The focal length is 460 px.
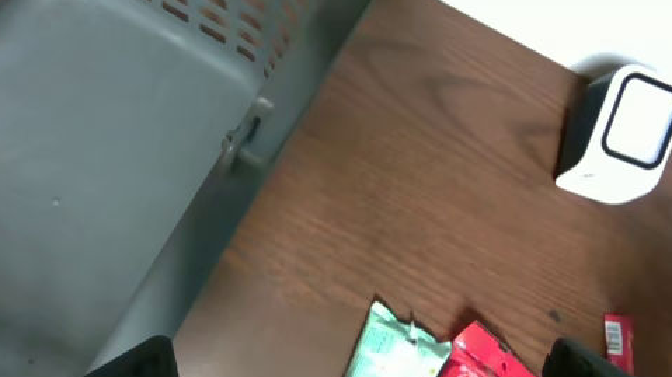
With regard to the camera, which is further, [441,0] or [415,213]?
[441,0]

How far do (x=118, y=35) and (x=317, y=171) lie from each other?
8.27 inches

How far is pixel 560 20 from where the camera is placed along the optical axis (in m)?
0.470

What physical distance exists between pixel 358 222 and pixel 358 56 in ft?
0.566

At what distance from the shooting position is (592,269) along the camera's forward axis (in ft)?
1.560

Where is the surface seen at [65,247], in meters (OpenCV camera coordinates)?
(-0.213, 0.047, 0.365)

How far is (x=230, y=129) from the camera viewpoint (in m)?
0.411

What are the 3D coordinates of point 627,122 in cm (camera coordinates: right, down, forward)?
(28.7, -6.5, 43.4)

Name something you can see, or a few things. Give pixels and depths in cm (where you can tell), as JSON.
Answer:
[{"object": "thin red stick pack", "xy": [617, 339], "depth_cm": 46.0}, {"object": "white barcode scanner", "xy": [620, 132], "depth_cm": 43.4}, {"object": "dark mesh basket", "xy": [72, 132]}]

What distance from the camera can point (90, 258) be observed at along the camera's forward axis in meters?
0.368

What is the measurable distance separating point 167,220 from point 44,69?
16.1 cm

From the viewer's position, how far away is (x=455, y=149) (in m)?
0.474

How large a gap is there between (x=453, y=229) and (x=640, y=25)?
271mm

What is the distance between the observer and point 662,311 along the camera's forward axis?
1.579 ft

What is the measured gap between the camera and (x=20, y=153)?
37.1 centimetres

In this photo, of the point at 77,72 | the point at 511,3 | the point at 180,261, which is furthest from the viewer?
the point at 511,3

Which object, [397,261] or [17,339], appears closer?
[17,339]

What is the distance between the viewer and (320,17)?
0.552 ft
